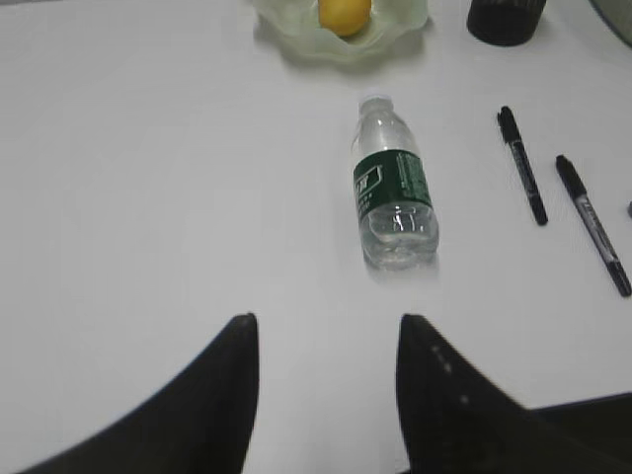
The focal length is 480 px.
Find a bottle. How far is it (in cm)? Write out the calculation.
Position in the image: (396, 214)
Endpoints: (354, 186), (424, 176)
Span in the image = √((424 − 354)² + (186 − 176)²) = 71 px
Real span ≈ 5.5 cm
Distance = focal length × real span ÷ span in the image = 480 × 5.5 ÷ 71 = 37.2 cm
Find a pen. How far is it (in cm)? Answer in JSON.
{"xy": [512, 137], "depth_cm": 46.9}
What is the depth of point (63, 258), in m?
0.399
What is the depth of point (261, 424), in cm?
32.5
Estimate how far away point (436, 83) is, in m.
0.526
